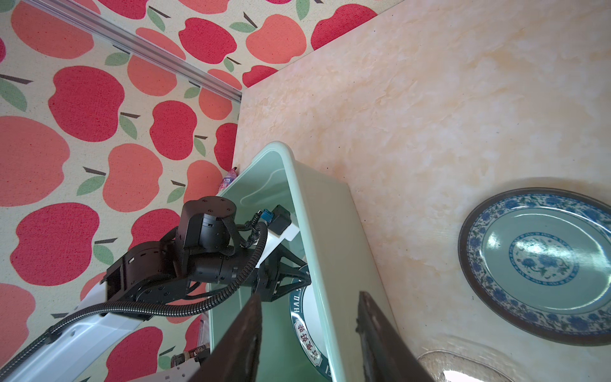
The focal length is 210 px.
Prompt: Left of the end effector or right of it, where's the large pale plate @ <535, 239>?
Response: right

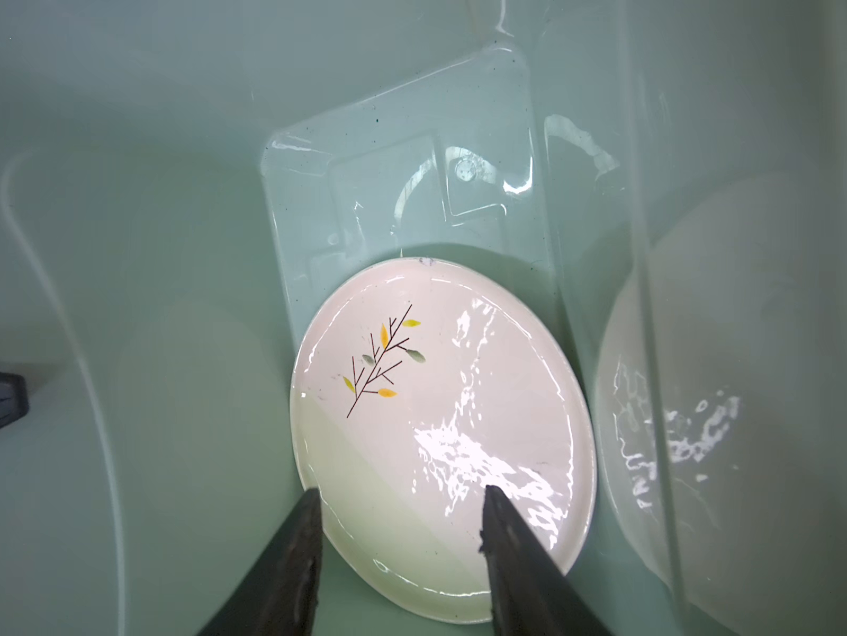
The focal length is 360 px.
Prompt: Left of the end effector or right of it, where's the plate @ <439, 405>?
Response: right

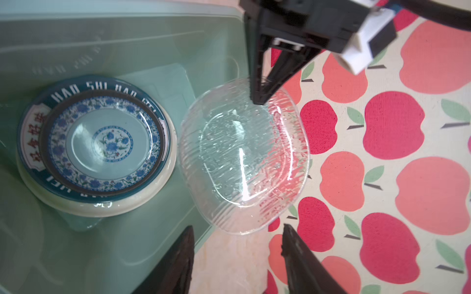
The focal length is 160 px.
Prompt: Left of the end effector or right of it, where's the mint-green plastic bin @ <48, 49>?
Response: left

